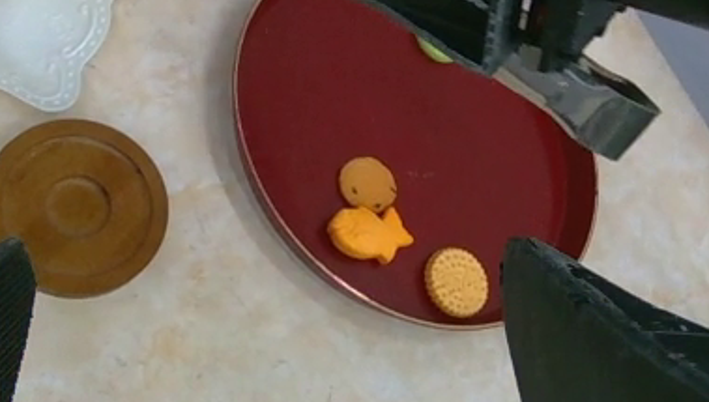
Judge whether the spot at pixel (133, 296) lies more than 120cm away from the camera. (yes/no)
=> No
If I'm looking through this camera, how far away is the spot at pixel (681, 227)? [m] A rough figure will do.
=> 0.72m
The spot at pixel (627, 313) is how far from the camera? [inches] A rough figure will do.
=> 4in
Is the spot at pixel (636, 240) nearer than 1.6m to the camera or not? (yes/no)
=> Yes
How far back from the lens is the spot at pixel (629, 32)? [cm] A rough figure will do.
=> 78cm
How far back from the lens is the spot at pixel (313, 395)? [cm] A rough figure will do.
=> 51cm
